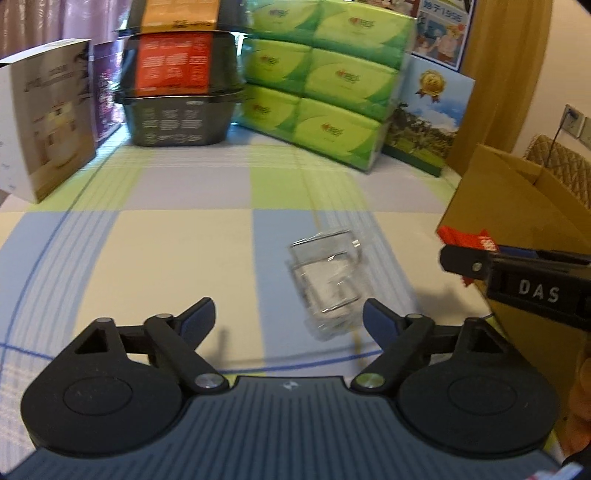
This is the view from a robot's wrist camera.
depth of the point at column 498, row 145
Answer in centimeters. ~67.8 centimeters.
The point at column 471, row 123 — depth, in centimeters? ~59.5 centimeters.
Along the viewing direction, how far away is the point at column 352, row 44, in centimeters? ~30.7 centimeters.
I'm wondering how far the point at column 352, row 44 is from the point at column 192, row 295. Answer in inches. ~14.3 inches.
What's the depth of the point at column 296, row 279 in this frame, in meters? ~0.231 meters.
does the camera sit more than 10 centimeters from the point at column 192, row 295 Yes.
